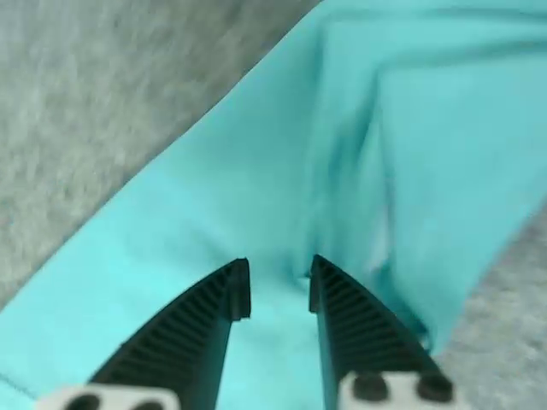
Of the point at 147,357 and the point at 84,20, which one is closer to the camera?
the point at 147,357

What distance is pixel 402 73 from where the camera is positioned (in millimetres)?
141

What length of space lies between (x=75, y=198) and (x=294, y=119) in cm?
9.7

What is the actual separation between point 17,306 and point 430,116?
19.4 cm

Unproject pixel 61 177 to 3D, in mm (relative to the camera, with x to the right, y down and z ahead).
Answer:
(-85, -10, 162)

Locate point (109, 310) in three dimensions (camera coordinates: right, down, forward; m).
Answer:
(-0.071, 0.050, 0.177)

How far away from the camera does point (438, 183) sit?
0.494 feet

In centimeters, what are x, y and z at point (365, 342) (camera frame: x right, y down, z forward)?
(2.3, 3.3, 9.1)

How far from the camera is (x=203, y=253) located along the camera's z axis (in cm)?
16.8

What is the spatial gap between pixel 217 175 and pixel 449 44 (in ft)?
0.320

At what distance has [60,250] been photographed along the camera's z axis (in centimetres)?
17.1

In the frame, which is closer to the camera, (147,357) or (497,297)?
(147,357)

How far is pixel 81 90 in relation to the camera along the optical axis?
15.2cm

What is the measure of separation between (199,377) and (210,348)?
0.035 feet

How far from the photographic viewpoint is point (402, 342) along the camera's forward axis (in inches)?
3.55

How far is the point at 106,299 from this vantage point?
17.5cm

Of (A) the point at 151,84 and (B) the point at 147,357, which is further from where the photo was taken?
(A) the point at 151,84

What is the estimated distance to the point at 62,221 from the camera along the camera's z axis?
0.167 m

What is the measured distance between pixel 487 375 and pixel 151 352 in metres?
0.159

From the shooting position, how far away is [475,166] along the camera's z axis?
148 millimetres

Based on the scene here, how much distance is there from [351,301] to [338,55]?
3.45 inches
